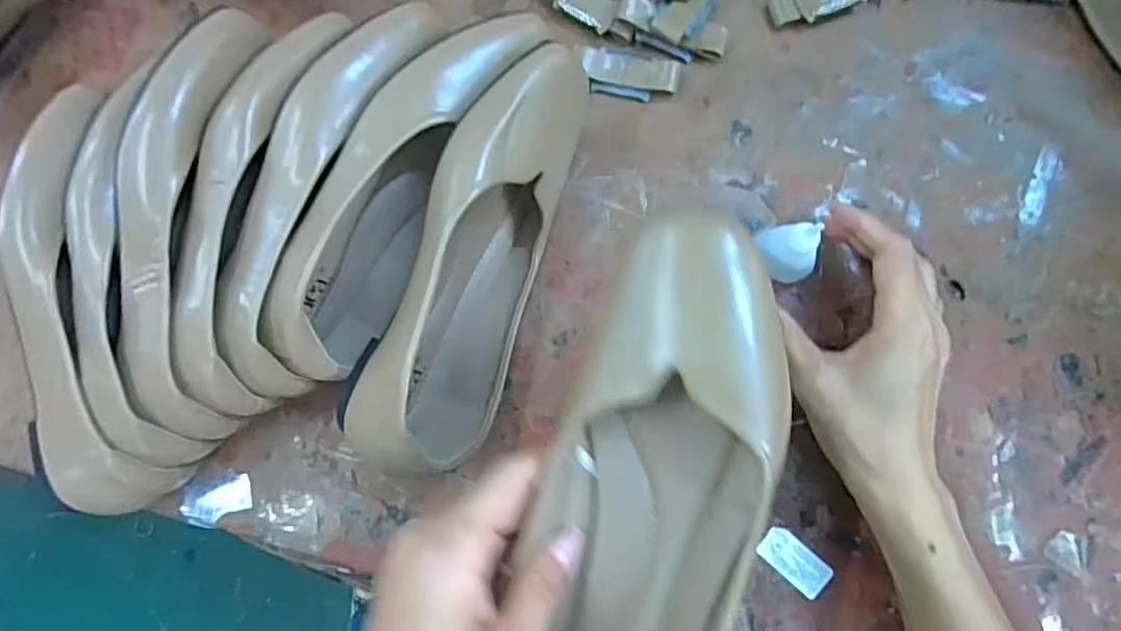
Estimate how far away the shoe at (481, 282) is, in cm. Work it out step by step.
Edges: (561, 43), (395, 472)
True size across the view ≈ 24.8 cm
Size in the image = sqrt((561 - 395)^2 + (472 - 43)^2) = 460 px
Focal length ≈ 610 px
Depth = focal length * true size / size in the image = 610 * 24.8 / 460 = 32.9 cm
